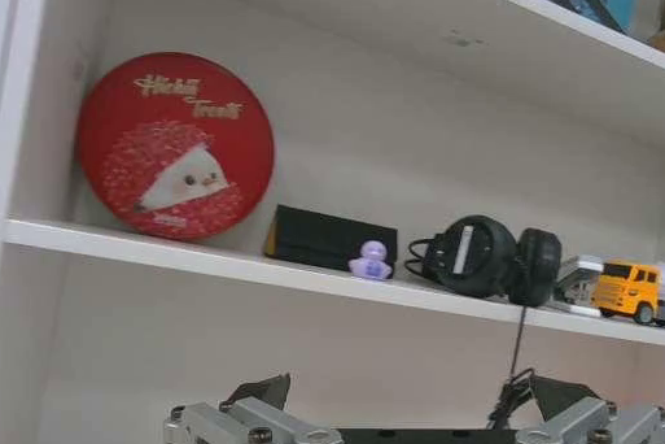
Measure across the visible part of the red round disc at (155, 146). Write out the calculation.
Actual size ≈ 21.4 cm
Edges: (77, 146), (272, 146)
Size in the image = 272 − 77 = 195 px
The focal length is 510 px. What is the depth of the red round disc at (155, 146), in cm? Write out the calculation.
Depth = focal length × actual size ÷ size in the image = 510 × 21.4 ÷ 195 = 56.0 cm
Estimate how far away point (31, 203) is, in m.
0.456
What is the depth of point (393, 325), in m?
0.792
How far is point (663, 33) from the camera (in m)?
0.767
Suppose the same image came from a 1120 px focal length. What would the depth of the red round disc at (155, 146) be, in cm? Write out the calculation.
Depth = focal length × actual size ÷ size in the image = 1120 × 21.4 ÷ 195 = 122.9 cm
